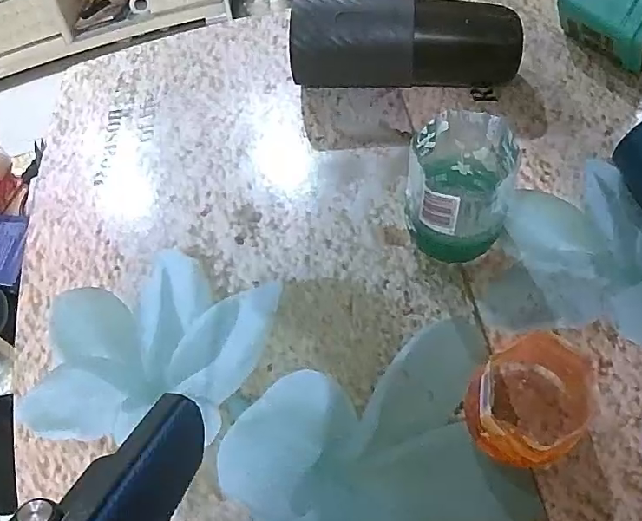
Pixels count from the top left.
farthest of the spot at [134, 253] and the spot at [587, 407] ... the spot at [134, 253]
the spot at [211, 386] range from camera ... 31.8 cm
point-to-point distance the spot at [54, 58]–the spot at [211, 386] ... 190.8 cm
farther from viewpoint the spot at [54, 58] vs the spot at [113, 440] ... the spot at [54, 58]
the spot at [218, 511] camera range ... 28.0 cm
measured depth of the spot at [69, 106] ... 47.2 cm
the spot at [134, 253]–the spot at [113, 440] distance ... 13.4 cm
